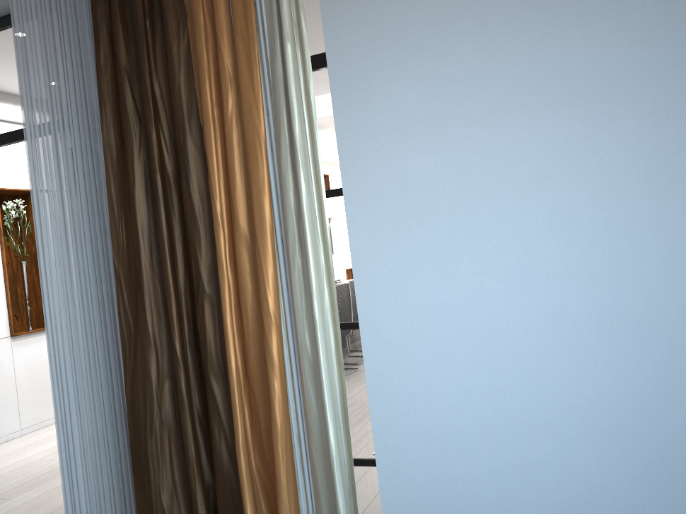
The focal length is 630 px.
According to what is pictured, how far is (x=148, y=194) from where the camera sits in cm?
230

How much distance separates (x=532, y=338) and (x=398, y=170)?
69 centimetres

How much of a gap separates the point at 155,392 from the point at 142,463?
0.83 feet

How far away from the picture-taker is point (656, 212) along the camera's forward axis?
1.80 m

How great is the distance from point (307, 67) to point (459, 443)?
135 cm

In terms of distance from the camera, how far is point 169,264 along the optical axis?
88.1 inches

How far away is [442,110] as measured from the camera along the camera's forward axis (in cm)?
201

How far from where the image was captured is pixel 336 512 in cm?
206

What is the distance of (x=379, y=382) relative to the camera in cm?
214

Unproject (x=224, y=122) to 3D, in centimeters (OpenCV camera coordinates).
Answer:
(-42, -47, 220)

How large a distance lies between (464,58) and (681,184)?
0.74 m

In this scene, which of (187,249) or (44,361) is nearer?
(187,249)

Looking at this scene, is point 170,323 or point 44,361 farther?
point 44,361

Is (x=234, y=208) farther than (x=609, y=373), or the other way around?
(x=234, y=208)

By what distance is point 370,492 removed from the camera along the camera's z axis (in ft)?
7.92

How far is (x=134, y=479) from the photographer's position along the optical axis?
226cm

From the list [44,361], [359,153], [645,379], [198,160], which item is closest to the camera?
[645,379]

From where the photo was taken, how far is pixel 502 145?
1.95 m

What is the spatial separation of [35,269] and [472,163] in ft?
19.1

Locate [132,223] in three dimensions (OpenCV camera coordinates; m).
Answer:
(-0.77, -0.12, 2.28)

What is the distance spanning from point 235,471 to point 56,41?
1.84 metres

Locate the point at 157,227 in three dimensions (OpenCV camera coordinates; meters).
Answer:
(-0.66, -0.11, 2.24)

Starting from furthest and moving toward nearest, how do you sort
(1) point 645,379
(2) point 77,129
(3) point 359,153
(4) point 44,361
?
(4) point 44,361
(2) point 77,129
(3) point 359,153
(1) point 645,379
